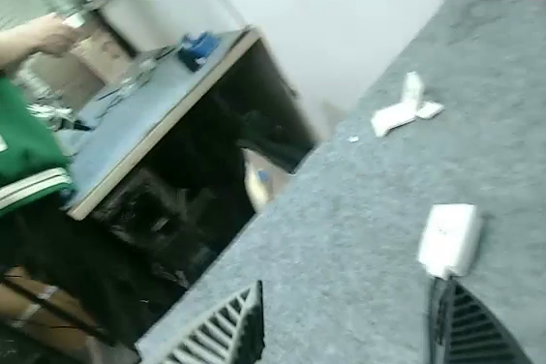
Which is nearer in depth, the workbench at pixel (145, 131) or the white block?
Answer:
white block
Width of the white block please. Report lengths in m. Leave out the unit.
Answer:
0.038
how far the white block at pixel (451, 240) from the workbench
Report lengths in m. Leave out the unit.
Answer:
1.042
